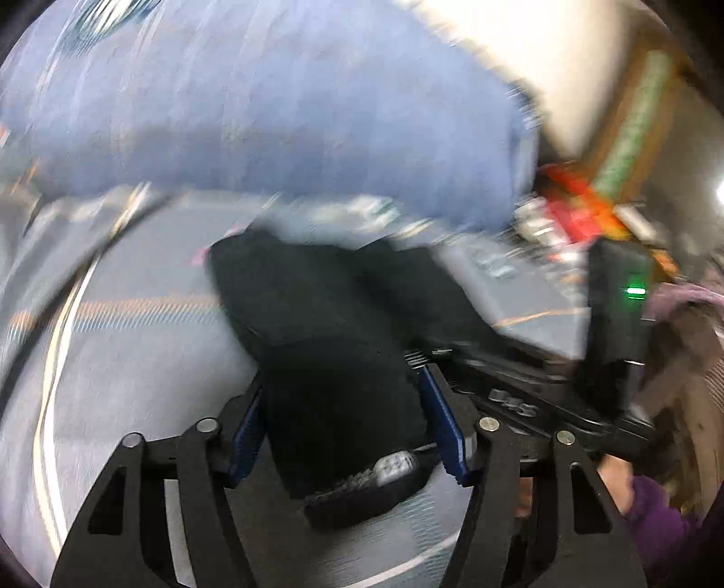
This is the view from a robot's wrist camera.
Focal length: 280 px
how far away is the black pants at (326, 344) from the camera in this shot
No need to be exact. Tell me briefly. About 12 centimetres.
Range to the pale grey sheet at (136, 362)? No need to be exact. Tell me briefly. Depth: 13 centimetres.
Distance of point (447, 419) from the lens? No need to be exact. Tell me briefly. Approximately 8 centimetres.
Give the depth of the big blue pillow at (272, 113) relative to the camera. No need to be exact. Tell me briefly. I'd estimate 31 centimetres.
